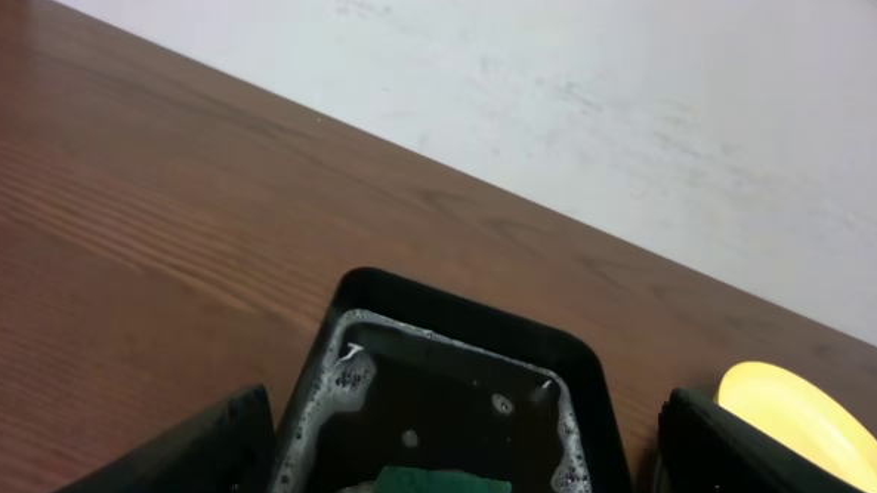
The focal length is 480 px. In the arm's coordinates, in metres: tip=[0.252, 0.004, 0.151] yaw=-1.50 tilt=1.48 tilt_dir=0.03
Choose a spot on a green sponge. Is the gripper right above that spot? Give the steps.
Green sponge: at (410, 487)
Spot straight below the gripper: below the picture
Offset right in the picture ≈ 0.029 m
Offset up in the picture ≈ 0.067 m
Picture right, in the arm's axes = (cos(yaw), sin(yaw)) = (cos(-1.50), sin(-1.50)) = (0.071, -0.997)
Picture up, in the arm's axes = (-sin(yaw), cos(yaw)) = (0.997, 0.071)
Move = offset right × picture right + offset up × picture up = 0.029 × (0.071, -0.997) + 0.067 × (0.997, 0.071) = (0.069, -0.024) m
Goal = tip + move = (0.252, 0.004) + (0.069, -0.024) = (0.321, -0.020) m
Length of the move = √(0.069² + (-0.024)²) = 0.073 m
Lined up (within 0.02 m)? 0.073 ≥ 0.02, so no
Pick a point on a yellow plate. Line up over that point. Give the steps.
Yellow plate: at (765, 394)
Spot straight below the gripper: below the picture
Offset right in the picture ≈ 0.325 m
Offset up in the picture ≈ 0.212 m
Picture right, in the arm's axes = (cos(yaw), sin(yaw)) = (cos(-1.50), sin(-1.50)) = (0.071, -0.997)
Picture up, in the arm's axes = (-sin(yaw), cos(yaw)) = (0.997, 0.071)
Move = offset right × picture right + offset up × picture up = 0.325 × (0.071, -0.997) + 0.212 × (0.997, 0.071) = (0.234, -0.309) m
Goal = tip + move = (0.252, 0.004) + (0.234, -0.309) = (0.486, -0.305) m
Length of the move = √(0.234² + (-0.309)²) = 0.388 m
Lined up to begin with (within 0.02 m)? 0.388 ≥ 0.02, so no
